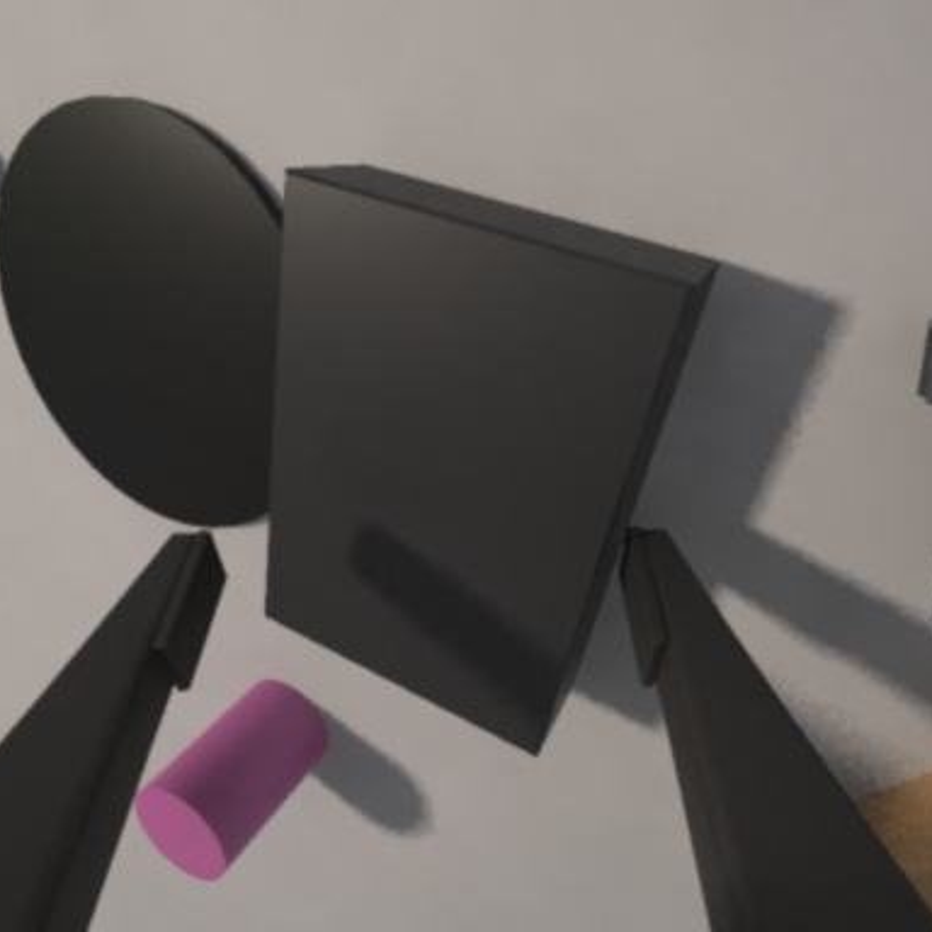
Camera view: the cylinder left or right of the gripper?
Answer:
Left.
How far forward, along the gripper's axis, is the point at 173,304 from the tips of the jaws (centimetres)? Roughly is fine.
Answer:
About 6 cm.
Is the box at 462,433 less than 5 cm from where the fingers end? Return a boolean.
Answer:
True
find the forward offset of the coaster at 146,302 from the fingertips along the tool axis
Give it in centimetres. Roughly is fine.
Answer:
About 7 cm.
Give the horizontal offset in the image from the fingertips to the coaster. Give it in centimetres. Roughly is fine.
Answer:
Left: 7 cm.
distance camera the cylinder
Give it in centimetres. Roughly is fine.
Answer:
About 18 cm.
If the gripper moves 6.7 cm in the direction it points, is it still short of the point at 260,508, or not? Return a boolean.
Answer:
False
